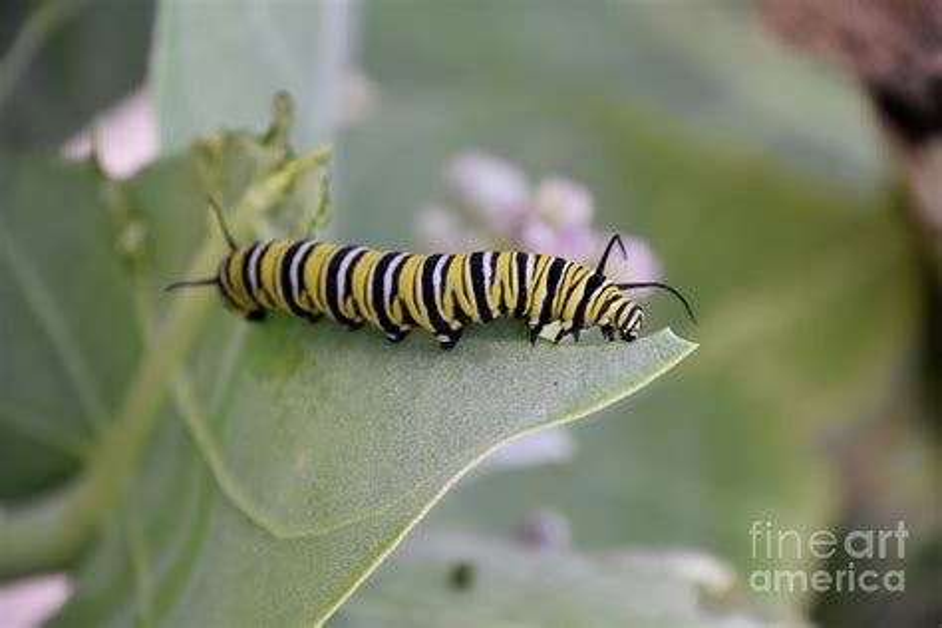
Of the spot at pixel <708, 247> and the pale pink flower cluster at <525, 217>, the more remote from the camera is the spot at pixel <708, 247>.
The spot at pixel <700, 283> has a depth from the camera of 14.4in.
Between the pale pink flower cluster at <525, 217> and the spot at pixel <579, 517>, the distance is 3.9in.
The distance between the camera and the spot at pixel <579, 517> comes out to 13.5in.
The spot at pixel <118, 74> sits 11.2in from the camera.
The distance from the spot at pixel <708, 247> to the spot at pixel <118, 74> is 4.9in.
